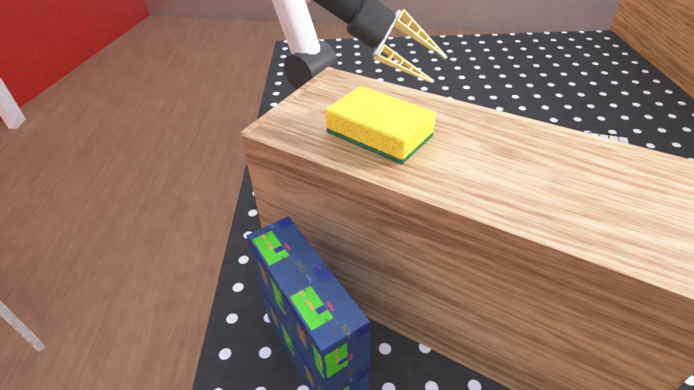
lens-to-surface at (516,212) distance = 16.6 inches
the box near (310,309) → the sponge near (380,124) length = 8.4 inches
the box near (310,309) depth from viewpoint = 17.2 inches
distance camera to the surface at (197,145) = 100.2 inches
